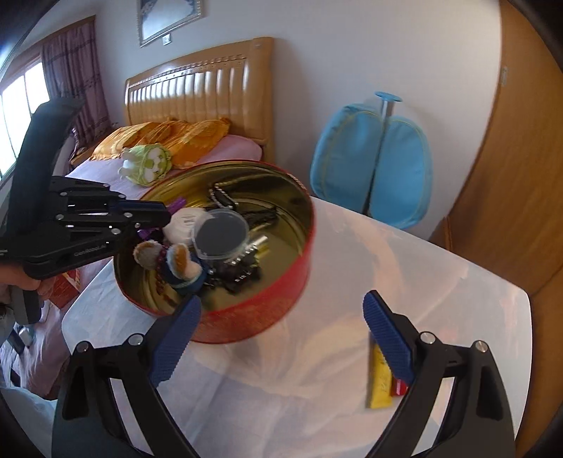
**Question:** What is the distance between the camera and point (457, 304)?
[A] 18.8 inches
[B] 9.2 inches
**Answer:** B

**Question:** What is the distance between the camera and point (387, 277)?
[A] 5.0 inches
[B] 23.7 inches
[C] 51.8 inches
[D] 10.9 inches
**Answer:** D

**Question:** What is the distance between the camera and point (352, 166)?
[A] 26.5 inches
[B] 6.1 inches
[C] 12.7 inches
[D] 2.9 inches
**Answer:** A

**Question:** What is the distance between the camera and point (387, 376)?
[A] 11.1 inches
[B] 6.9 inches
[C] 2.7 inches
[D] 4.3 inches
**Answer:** B

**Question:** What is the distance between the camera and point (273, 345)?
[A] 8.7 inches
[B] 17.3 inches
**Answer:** A

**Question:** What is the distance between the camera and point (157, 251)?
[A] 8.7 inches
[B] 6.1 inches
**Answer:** A

